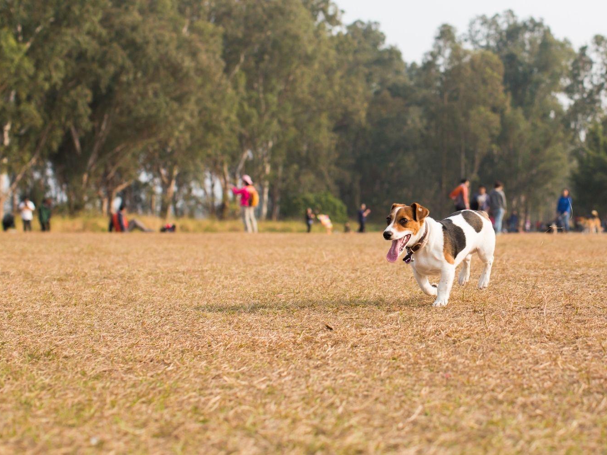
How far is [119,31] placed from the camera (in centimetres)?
3615

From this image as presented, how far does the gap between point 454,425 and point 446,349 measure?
151 cm

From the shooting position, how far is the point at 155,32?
36.3 m

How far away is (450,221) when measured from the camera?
6605 mm

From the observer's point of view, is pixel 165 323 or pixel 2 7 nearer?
pixel 165 323

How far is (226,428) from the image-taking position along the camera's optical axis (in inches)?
118

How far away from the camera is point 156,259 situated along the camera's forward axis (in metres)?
12.5

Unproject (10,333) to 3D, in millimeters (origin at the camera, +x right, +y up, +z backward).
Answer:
(-2359, -857, -5350)

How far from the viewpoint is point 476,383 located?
12.0 feet

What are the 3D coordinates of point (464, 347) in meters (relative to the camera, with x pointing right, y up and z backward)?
(1.10, -0.82, -4.52)

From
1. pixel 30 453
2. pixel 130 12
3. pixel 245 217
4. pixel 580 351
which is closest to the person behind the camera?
pixel 30 453

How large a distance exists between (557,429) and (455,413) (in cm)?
46

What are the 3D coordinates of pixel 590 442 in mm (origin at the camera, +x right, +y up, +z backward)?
(1222, -913, -2809)

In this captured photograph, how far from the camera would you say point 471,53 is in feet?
206

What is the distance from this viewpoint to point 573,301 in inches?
256

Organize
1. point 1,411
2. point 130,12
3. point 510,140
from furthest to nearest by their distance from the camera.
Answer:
point 510,140 → point 130,12 → point 1,411

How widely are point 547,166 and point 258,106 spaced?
27868 millimetres

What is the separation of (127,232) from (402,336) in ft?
85.2

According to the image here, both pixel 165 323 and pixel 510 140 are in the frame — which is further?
pixel 510 140

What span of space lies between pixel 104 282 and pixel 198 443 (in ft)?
20.7

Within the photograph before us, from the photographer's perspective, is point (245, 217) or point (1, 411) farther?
point (245, 217)

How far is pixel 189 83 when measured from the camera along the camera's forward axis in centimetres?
3895

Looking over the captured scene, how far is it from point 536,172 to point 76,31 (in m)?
44.0
